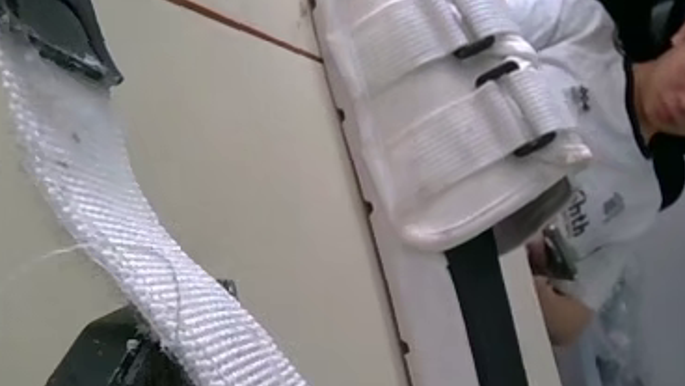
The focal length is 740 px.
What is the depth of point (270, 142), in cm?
21.9
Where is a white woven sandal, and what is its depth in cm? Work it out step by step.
Location: (462, 142)
Endpoints: (369, 218), (588, 159)
Size in pixels = √((588 - 369)² + (218 - 159)²) = 227 px
Real size ≈ 8.4 cm
Distance from the camera = focal length · real size / size in pixels = 740 · 8.4 / 227 = 27.4 cm
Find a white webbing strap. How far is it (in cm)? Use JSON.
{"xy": [66, 124], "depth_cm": 8.1}
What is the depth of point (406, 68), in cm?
26.9
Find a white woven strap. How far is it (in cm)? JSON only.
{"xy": [458, 12], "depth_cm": 27.2}
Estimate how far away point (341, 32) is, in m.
0.272
